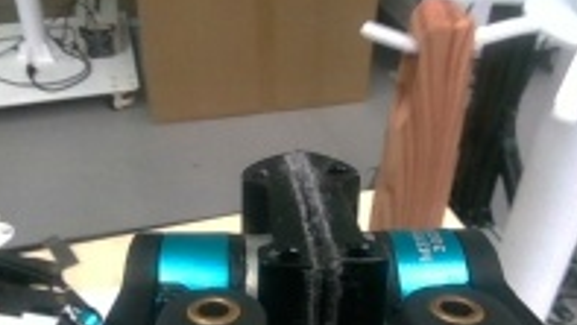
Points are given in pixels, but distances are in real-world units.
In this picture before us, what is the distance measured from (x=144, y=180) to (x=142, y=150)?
0.483ft

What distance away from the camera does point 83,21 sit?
2239 mm

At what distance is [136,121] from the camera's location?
206.3 centimetres

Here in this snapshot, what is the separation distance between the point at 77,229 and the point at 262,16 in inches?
33.05

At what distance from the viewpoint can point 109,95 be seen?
7.086 ft

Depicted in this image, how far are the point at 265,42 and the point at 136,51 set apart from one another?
0.580 metres

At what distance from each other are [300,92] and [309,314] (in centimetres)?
206.8

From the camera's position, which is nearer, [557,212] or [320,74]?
[557,212]

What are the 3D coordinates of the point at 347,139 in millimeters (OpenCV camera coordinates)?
(178, -73, 2022)

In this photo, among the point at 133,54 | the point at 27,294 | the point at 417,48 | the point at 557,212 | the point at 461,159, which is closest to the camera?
the point at 417,48

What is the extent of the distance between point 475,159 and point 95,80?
1264 millimetres

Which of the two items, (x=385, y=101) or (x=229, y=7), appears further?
(x=385, y=101)

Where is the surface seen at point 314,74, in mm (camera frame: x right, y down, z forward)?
(81, -287, 2115)

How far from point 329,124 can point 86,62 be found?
880 mm

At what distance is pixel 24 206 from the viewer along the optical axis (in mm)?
1709

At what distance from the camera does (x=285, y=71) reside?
6.817 feet

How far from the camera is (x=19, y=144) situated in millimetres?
1946

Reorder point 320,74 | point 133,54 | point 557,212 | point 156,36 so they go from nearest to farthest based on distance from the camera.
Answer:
1. point 557,212
2. point 156,36
3. point 320,74
4. point 133,54

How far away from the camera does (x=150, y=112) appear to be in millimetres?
2047

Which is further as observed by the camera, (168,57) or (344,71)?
(344,71)

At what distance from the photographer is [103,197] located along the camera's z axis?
1750 millimetres

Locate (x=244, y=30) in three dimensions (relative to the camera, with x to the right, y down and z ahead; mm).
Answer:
(-138, -402, 1954)

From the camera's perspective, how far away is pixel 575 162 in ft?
0.540
